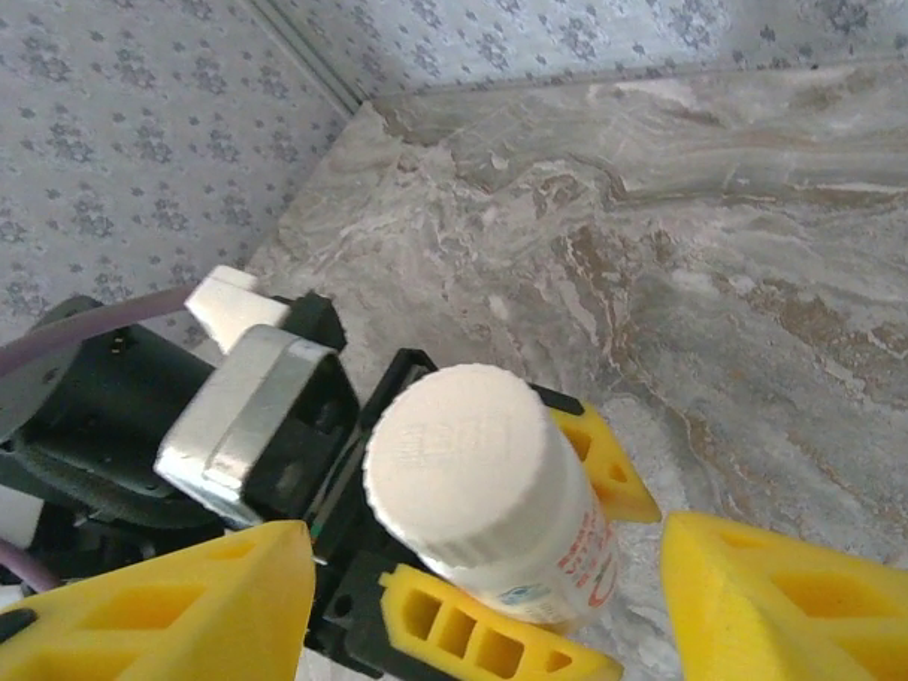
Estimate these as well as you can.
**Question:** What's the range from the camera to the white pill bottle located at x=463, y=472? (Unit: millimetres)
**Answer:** It's about 116 millimetres away.

